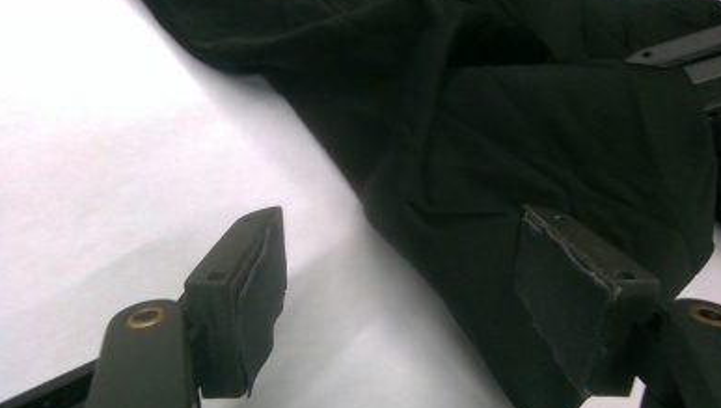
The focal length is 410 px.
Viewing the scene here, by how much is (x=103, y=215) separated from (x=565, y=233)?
5.06 inches

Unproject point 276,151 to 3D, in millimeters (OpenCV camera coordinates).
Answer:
(-32, -20, 153)

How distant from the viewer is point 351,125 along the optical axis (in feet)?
0.501

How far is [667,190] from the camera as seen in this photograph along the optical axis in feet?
0.402

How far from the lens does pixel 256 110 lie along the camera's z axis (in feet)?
0.524

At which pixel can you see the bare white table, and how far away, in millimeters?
[79,155], 133 millimeters

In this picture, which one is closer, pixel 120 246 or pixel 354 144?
pixel 120 246

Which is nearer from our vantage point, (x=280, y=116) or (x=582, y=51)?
(x=280, y=116)

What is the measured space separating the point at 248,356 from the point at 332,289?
63mm

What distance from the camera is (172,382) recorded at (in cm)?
5.1

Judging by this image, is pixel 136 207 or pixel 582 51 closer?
pixel 136 207

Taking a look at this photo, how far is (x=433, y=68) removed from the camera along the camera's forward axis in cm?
14.2

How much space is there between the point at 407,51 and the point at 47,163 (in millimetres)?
126

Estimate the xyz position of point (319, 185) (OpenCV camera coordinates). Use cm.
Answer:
(-1.5, -0.7, 15.0)

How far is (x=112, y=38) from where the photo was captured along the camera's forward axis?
16.0 centimetres

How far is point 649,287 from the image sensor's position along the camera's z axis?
0.064 meters

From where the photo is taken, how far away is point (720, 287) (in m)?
0.183

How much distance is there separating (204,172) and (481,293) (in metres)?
0.099
